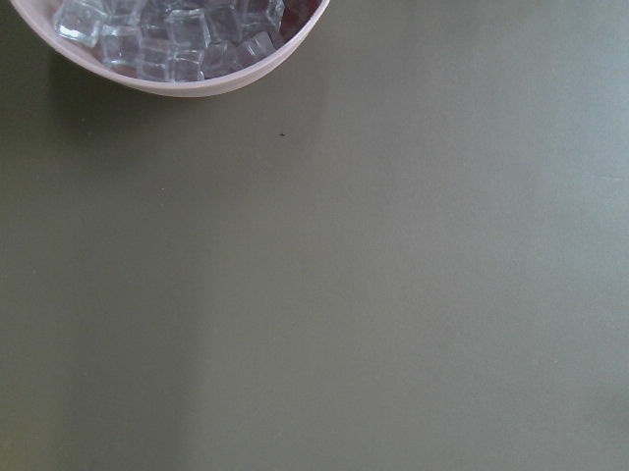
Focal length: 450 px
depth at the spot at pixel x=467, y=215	36 cm
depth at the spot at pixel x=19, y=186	33 cm
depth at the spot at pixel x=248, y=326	34 cm
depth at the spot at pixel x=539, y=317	36 cm
